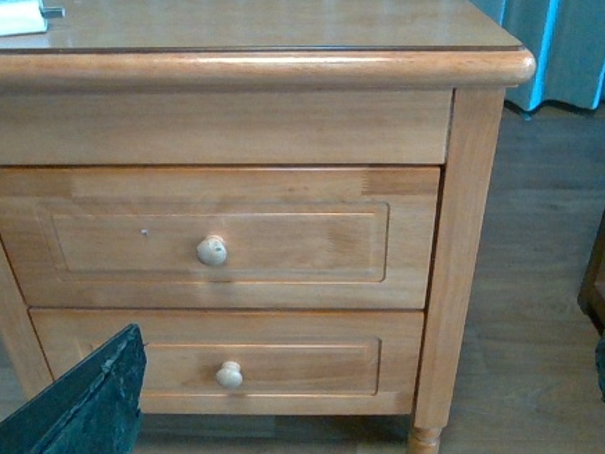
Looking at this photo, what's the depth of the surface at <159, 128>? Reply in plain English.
From the look of it, the surface at <159, 128> is 41.3 cm from the camera.
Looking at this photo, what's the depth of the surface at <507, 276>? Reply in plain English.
From the look of it, the surface at <507, 276> is 95.0 cm from the camera.
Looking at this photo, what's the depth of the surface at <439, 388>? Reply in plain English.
From the look of it, the surface at <439, 388> is 56.5 cm from the camera.
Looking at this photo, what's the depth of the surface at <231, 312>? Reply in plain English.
From the look of it, the surface at <231, 312> is 51.5 cm from the camera.
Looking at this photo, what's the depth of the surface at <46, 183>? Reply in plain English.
From the look of it, the surface at <46, 183> is 44.5 cm from the camera.
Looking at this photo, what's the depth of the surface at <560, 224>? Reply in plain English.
From the look of it, the surface at <560, 224> is 108.5 cm from the camera.
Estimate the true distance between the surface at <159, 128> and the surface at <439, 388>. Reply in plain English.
Measured in 3D, the distance from the surface at <159, 128> to the surface at <439, 388> is 37.7 cm.
